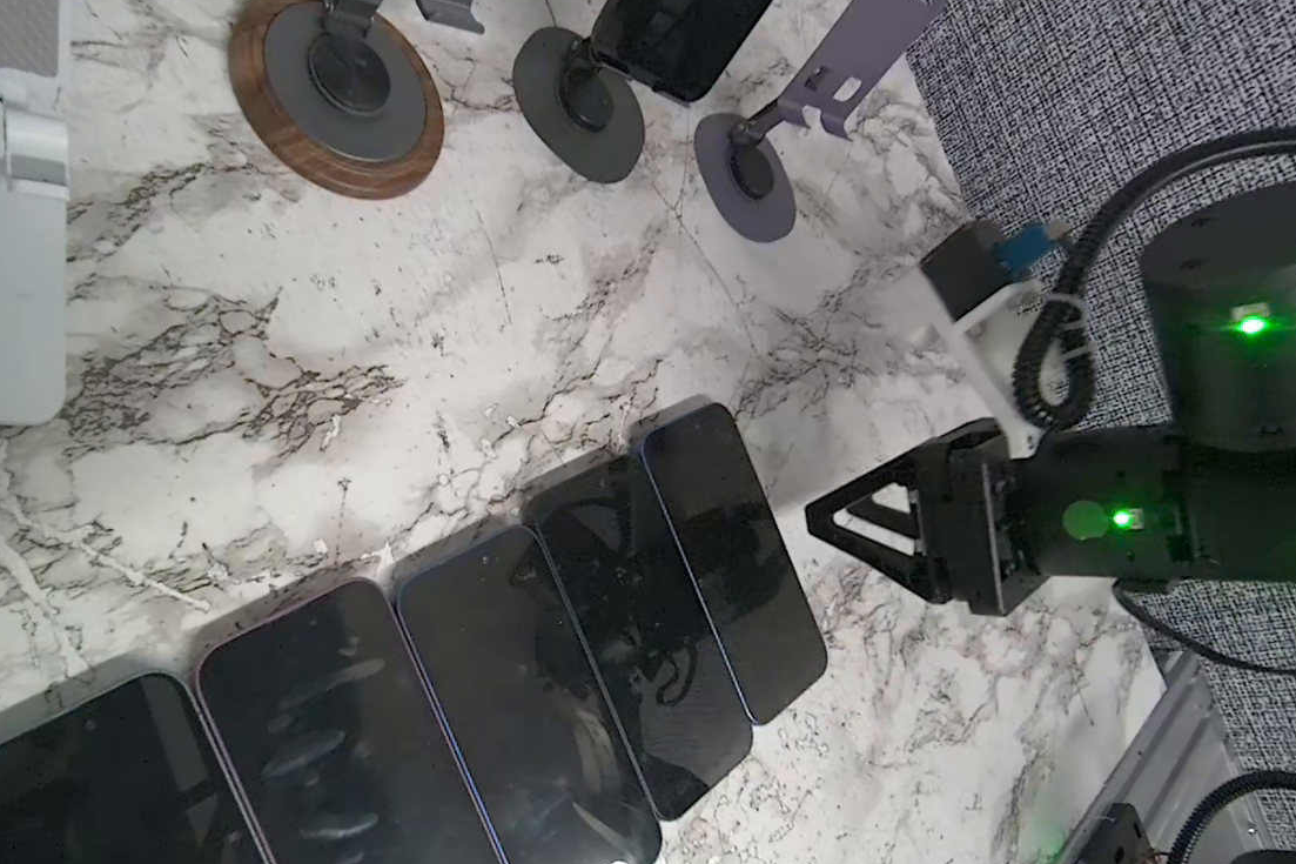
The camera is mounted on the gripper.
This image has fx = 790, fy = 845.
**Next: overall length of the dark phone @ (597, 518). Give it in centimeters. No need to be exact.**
15 centimeters end to end.

